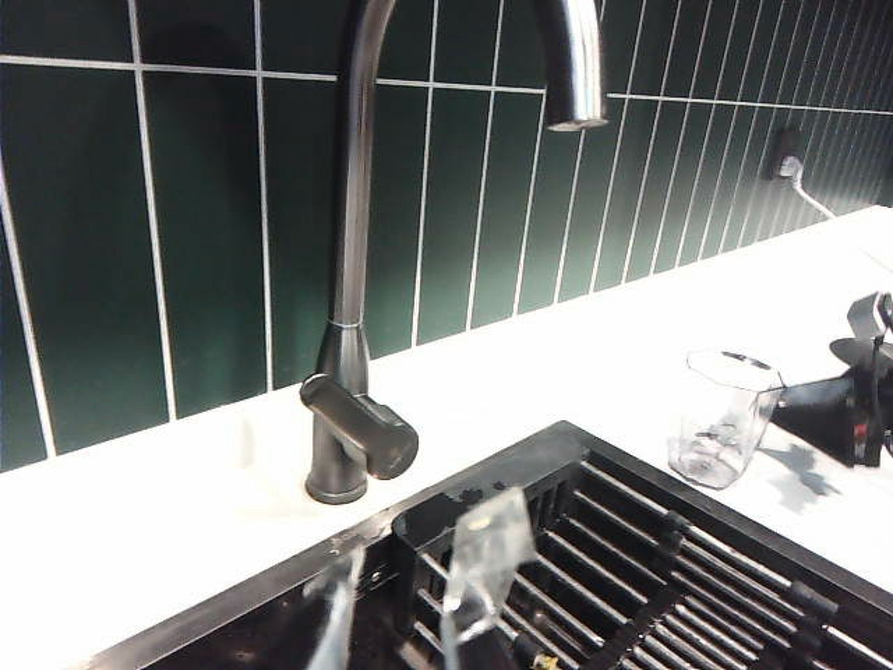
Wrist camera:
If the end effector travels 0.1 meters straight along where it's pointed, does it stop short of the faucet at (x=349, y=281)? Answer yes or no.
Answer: yes
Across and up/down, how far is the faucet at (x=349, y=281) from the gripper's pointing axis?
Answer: Go 0.067 meters to the left and 0.093 meters down.
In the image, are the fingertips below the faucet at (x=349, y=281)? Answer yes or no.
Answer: Yes.
